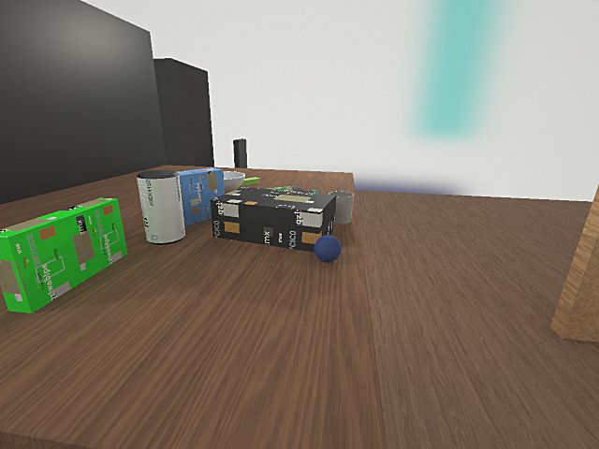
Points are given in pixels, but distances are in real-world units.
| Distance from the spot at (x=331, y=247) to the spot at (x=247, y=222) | 16.7 cm |
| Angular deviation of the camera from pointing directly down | 71 degrees |
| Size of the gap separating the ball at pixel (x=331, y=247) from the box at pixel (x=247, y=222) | 1.1 cm |
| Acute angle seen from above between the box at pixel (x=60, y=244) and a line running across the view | 83 degrees |
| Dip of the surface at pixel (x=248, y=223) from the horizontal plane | 90 degrees |
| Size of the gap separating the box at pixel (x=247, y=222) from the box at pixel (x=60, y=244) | 14.3 cm |
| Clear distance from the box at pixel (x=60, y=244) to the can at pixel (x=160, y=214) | 4.5 cm |
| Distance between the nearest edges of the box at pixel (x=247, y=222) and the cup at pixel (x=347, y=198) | 3.8 cm |
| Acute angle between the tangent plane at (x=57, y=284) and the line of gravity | 0 degrees |
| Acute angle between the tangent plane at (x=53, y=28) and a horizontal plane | 90 degrees |
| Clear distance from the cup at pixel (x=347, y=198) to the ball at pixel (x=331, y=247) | 16.8 cm |
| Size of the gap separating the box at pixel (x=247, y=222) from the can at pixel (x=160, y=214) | 5.0 cm |
